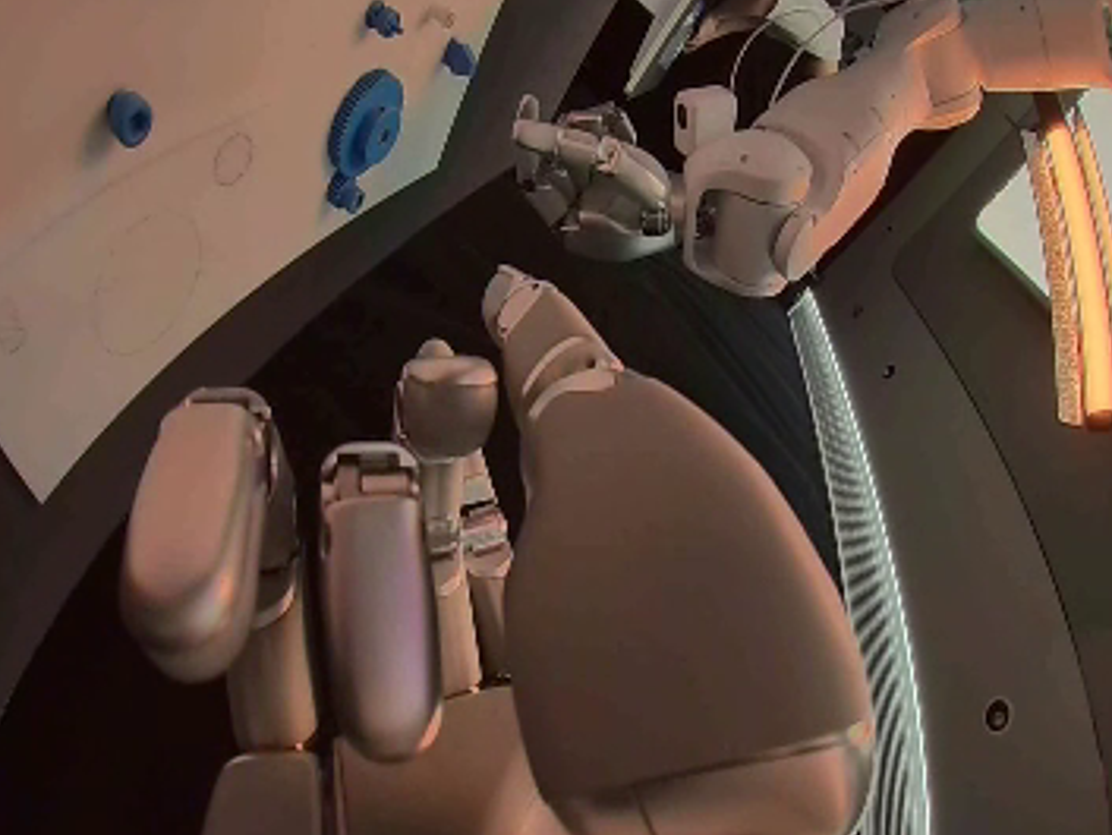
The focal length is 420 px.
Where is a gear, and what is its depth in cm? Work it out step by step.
Position in the image: (373, 115)
Edges: (327, 204), (391, 77)
Span in pixels = √((391 - 327)² + (204 - 77)²) = 142 px
Real span ≈ 8.0 cm
Distance = focal length × real span / span in pixels = 420 × 8.0 / 142 = 23.7 cm
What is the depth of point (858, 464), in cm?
172.2
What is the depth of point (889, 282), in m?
2.016
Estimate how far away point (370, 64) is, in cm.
20.7
